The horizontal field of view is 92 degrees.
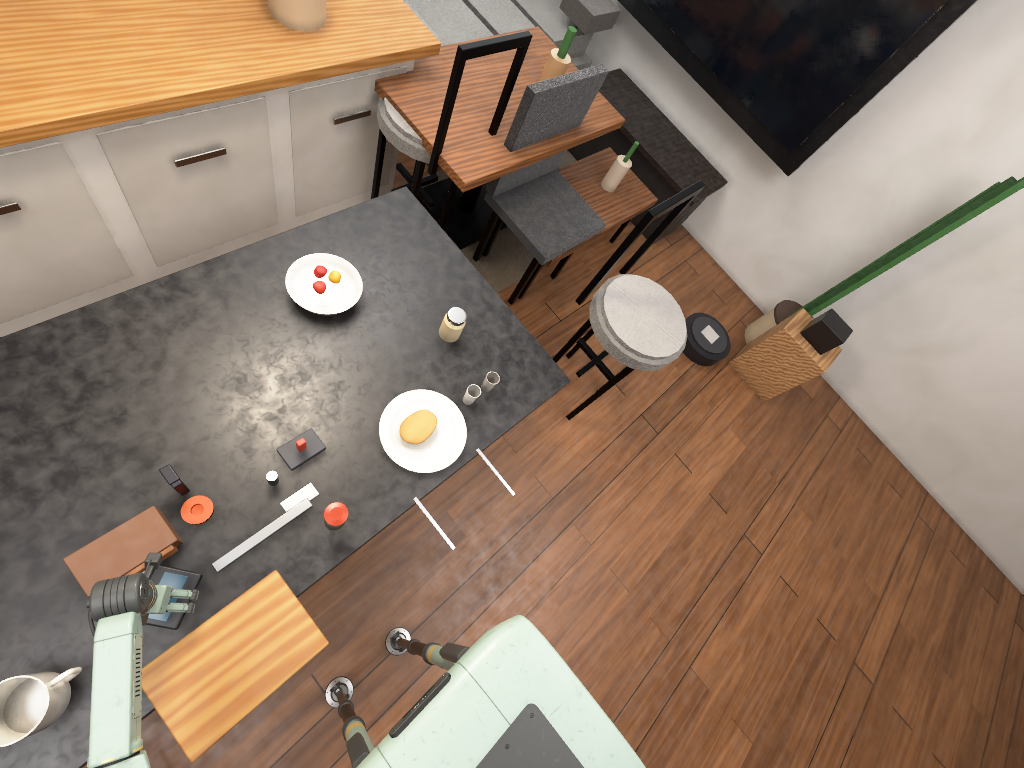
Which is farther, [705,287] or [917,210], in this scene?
[705,287]

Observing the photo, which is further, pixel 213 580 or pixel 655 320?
pixel 655 320

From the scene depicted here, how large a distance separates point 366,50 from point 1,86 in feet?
3.584

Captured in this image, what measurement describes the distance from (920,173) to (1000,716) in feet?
9.900

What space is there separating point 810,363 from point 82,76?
332.2 cm

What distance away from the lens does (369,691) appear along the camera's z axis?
1.827 meters

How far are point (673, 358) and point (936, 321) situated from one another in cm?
191.2

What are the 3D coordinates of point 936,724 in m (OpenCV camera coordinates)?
(2.237, 1.794, 2.602)

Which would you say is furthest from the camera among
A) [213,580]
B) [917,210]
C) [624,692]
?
[917,210]

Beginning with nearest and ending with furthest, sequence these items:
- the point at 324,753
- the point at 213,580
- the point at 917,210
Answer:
the point at 213,580, the point at 324,753, the point at 917,210

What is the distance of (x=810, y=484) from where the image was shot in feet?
9.808

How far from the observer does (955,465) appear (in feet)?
10.212

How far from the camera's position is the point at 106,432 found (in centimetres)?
120.4

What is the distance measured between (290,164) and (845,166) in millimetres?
2862

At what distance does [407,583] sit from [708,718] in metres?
1.486

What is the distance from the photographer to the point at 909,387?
3.069m

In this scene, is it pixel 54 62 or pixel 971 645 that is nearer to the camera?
pixel 54 62

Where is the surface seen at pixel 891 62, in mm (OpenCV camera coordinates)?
(1731, -1467, 2253)

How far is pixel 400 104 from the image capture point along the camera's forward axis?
79.59 inches

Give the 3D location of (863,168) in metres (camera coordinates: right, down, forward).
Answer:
(1.902, -1.166, 2.671)

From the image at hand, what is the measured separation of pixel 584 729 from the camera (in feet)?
2.665

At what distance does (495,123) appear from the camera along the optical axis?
207.9 cm

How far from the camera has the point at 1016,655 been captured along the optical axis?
299.3cm
